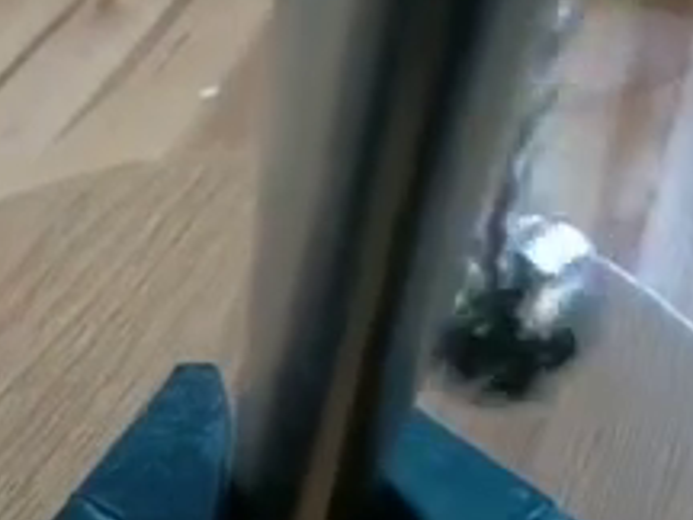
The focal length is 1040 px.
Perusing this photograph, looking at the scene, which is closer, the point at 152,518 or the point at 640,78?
the point at 152,518

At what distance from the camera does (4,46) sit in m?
0.449

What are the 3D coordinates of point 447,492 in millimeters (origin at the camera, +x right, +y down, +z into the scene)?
(7, 17, 78)

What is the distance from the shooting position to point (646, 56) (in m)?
0.466

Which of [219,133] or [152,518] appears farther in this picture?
[219,133]

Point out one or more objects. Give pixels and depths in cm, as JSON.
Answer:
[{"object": "silvery metal rod", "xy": [437, 69], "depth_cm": 6.0}]

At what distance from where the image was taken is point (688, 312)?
0.371 meters

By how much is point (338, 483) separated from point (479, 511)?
0.49 inches

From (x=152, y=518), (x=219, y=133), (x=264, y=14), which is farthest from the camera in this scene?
(x=264, y=14)

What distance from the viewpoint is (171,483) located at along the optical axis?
76mm

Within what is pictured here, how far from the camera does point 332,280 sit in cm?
7.1

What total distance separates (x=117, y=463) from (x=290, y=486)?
0.014m

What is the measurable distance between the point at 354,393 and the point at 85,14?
0.427 m

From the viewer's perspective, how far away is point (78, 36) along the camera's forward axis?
0.455m

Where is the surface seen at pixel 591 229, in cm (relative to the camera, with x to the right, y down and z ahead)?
(8.6, -1.1, 39.5)

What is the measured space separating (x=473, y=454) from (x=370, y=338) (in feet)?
0.055

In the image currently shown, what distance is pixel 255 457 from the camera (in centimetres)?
8.3

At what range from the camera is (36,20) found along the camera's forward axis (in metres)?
0.461
